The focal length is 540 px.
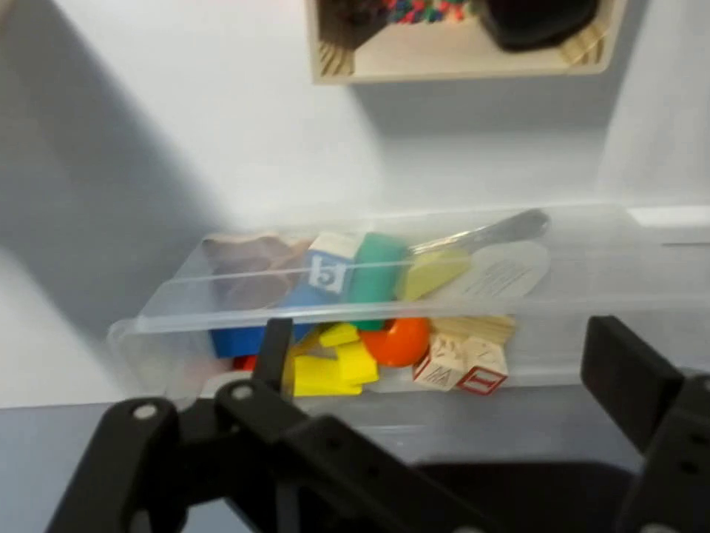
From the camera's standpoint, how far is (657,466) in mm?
85

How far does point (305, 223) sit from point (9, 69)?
198 mm

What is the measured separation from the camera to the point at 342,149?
1.127ft

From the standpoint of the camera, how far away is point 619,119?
329 mm

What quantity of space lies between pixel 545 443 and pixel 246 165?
0.334 meters

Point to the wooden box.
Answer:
(456, 74)

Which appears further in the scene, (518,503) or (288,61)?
(288,61)

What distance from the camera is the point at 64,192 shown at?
369 millimetres

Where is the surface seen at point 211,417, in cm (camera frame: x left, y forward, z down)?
(3.0, 11.2, 3.1)

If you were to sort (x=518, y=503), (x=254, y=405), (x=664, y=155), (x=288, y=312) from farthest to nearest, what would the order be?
(x=664, y=155), (x=288, y=312), (x=254, y=405), (x=518, y=503)

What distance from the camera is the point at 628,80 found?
1.028 feet

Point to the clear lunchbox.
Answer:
(653, 336)

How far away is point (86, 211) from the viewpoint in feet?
1.246

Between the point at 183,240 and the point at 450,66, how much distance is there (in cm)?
23.2

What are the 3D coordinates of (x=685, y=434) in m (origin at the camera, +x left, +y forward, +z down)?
(-0.056, 0.094, 0.029)

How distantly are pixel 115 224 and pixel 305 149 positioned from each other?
154 millimetres

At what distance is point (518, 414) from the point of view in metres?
0.488

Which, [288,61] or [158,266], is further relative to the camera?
[158,266]

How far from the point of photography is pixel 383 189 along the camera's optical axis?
14.31 inches
